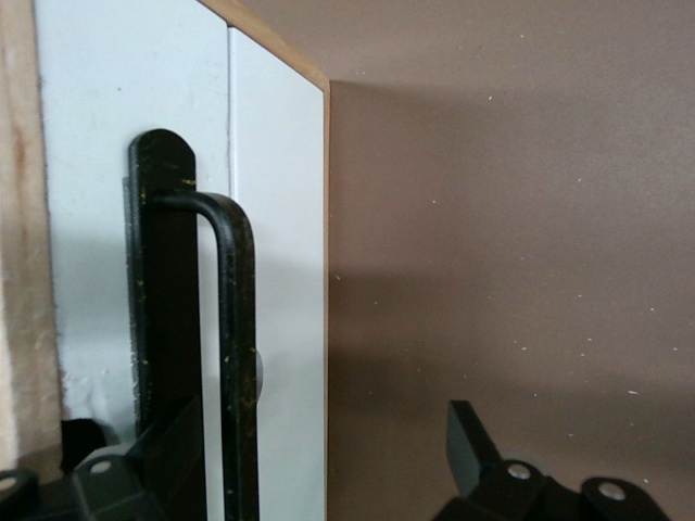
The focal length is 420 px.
From where the picture was taken, the thin black handle at 236,358 is about 5.4 inches away.
When the spot at 73,190 and the spot at 329,112 are compared by distance to the camera, the closer is the spot at 73,190.
Of the pair the spot at 476,313 and the drawer at 99,194, the one farther out is the spot at 476,313.
The range from the camera to the spot at 548,240 is 9.8 inches.
Between the spot at 14,357 and the spot at 240,447, the more distant from the lens is the spot at 240,447.
